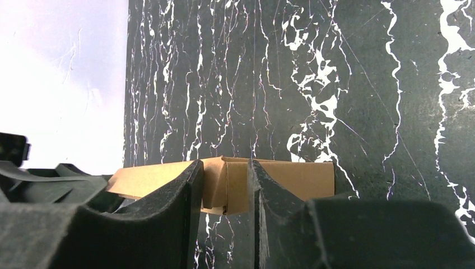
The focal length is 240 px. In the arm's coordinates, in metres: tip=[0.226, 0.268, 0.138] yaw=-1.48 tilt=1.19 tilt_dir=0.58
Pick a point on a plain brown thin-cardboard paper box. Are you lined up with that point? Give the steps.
Plain brown thin-cardboard paper box: pixel (306, 177)
Spot straight below the gripper: (225, 165)
Offset right in the image ≈ 0.003 m
Offset up in the image ≈ -0.012 m
Image right, in the arm's axes = (cos(yaw), sin(yaw)) = (cos(-1.48), sin(-1.48)) = (0.091, -0.996)
Image up, in the arm's axes = (-sin(yaw), cos(yaw)) = (0.996, 0.091)
Move = offset right × image right + offset up × image up = 0.003 × (0.091, -0.996) + (-0.012) × (0.996, 0.091) = (-0.012, -0.004) m
New position = tip + move = (0.226, 0.268) + (-0.012, -0.004) = (0.214, 0.264) m
Distance to move = √((-0.012)² + (-0.004)²) = 0.013 m
Lined up (within 0.02 m)? 0.013 < 0.02, so yes
